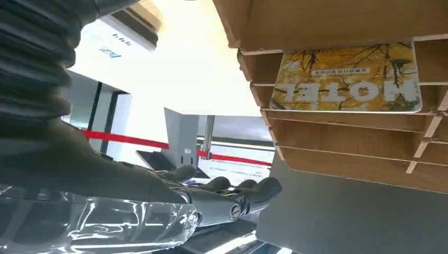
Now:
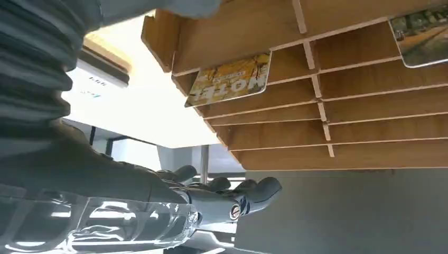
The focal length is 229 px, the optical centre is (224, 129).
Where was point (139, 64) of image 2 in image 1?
[174, 22]
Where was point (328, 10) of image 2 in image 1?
out of view
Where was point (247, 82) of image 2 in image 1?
[380, 89]
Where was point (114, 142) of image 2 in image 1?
[120, 96]
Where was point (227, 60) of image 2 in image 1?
[335, 45]
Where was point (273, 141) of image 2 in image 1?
[338, 145]
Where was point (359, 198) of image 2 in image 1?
[405, 209]
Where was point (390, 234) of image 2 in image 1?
out of view
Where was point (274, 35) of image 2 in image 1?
[428, 16]
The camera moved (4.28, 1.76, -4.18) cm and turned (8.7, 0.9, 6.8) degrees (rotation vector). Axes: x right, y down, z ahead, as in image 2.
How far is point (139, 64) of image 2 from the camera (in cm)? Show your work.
Match in image 1: (174, 22)
Lens distortion: small
Corrected for the turn = (174, 22) rotated by (-8.7, -0.9, -6.8) degrees = (163, 68)
Parallax in x = 163 - 139 = 24 px
Pixels from centre = 163 - 224 = -61 px
Depth = (focal length * move right - pixels from centre * move ahead) / parallax = (229 * 4.28 - (-61) * (-4.18)) / 24 = (980.12 - 254.98) / 24 = 725.14 / 24 = 30.2 cm
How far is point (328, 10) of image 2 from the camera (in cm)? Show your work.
Match in image 1: out of view, so can't triangulate
Depth by eye: about 12.6 cm
